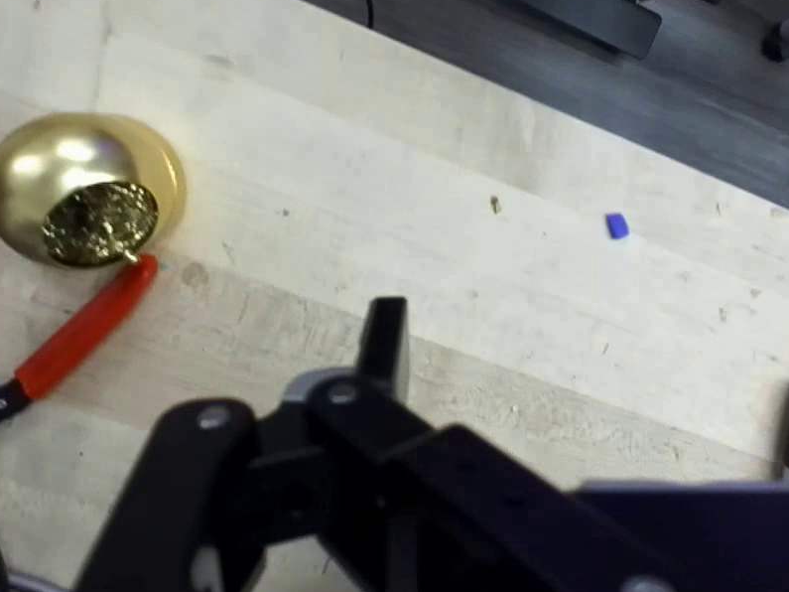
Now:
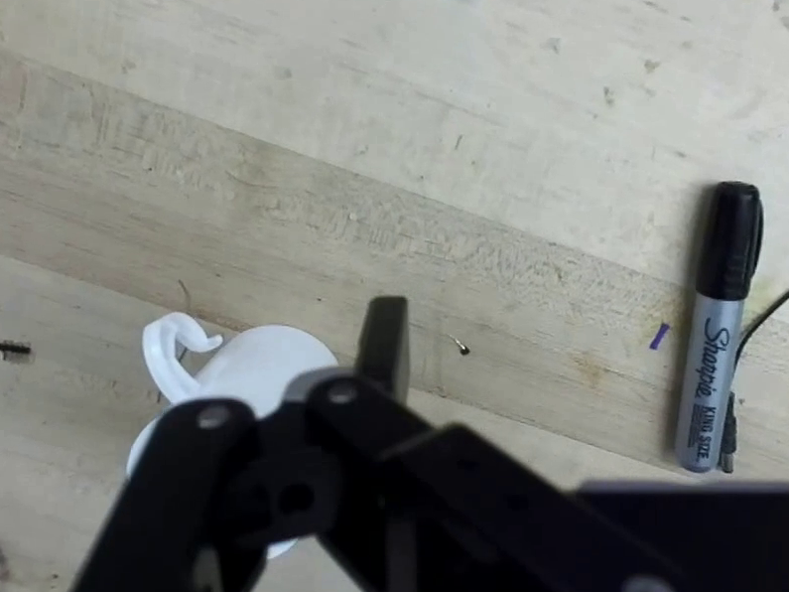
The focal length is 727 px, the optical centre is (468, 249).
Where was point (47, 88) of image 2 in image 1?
[266, 304]
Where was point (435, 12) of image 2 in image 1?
[596, 250]
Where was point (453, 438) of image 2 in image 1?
on the gripper
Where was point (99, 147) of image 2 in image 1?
[304, 353]
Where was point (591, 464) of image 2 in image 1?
out of view
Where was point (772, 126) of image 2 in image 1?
out of view
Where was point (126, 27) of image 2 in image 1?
[344, 256]
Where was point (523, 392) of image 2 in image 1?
hidden
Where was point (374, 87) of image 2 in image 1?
[543, 306]
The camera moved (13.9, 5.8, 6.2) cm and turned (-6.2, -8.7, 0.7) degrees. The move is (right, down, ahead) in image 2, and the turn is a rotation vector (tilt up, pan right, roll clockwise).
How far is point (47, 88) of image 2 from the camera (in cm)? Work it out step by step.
Match in image 1: (266, 304)
Lens distortion: small
With the camera's turn undone = (266, 304) rotated by (6.2, 8.7, -0.7) degrees = (382, 226)
Disparity in x = 382 - 47 = 335 px
Pixels from centre = 382 - 468 = -86 px
Depth = (focal length × move right - pixels from centre × move ahead) / disparity = (727 × 13.9 - (-86) × 6.2) / 335 = (10105.3 - (-533.2)) / 335 = 10638.5 / 335 = 31.8 cm
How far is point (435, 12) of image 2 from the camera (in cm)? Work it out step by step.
Match in image 1: (596, 250)
Lens distortion: small
With the camera's turn undone = (596, 250) rotated by (6.2, 8.7, -0.7) degrees = (715, 167)
Disparity in x = 715 - 435 = 280 px
Pixels from centre = 715 - 468 = 247 px
Depth = (focal length × move right - pixels from centre × move ahead) / disparity = (727 × 13.9 - 247 × 6.2) / 280 = (10105.3 - 1531.4) / 280 = 8573.9 / 280 = 30.6 cm
